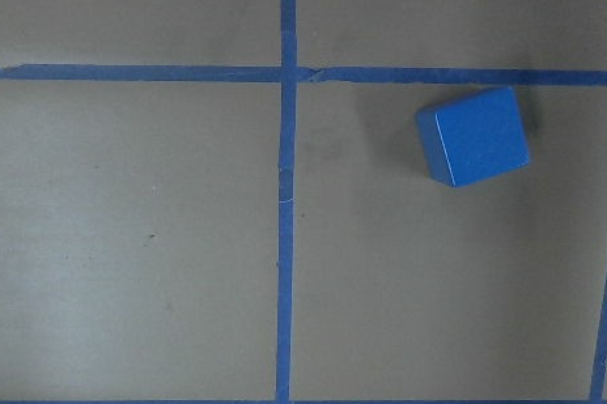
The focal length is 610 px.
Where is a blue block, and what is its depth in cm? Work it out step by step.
Location: (474, 135)
Edge pixels: (425, 152), (521, 124)
Apparent size = sqrt((521 - 425)^2 + (152 - 124)^2) = 100 px
Actual size: about 6.1 cm
Distance = focal length * actual size / apparent size = 610 * 6.1 / 100 = 37.2 cm
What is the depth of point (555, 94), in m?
0.411
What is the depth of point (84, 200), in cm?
41.9
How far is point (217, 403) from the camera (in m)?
0.456
